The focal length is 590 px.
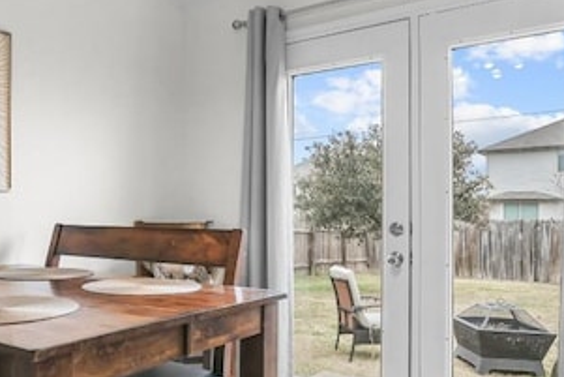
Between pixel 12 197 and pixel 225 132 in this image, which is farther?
pixel 225 132

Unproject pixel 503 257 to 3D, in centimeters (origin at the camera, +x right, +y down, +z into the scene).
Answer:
(86, 28, 250)

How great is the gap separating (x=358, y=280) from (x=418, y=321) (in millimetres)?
316

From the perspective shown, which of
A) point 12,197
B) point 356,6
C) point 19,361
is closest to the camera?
point 19,361

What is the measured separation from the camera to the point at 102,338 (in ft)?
3.60

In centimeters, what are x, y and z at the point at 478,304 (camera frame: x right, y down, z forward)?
(78, 48, 255)

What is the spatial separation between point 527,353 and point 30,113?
2272 mm

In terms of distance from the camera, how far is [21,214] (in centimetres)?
242

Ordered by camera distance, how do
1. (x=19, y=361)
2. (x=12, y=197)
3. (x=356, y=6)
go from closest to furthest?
(x=19, y=361), (x=12, y=197), (x=356, y=6)

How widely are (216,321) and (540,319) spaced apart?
154cm

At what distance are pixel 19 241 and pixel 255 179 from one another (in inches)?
44.7

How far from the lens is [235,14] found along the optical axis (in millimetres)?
3178

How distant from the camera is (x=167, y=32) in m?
3.25

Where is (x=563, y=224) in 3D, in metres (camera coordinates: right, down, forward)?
(1.01, 0.14, 2.35)

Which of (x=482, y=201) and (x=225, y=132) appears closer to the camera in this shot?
(x=482, y=201)

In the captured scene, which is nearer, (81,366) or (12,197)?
(81,366)

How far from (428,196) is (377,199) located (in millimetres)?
233

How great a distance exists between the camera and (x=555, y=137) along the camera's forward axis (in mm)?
2429

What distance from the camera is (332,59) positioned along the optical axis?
2877 millimetres

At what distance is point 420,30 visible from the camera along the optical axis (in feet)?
8.75

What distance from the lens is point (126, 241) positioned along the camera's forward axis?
6.99ft

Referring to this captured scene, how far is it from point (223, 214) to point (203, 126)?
51 centimetres

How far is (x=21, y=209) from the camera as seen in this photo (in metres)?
2.42
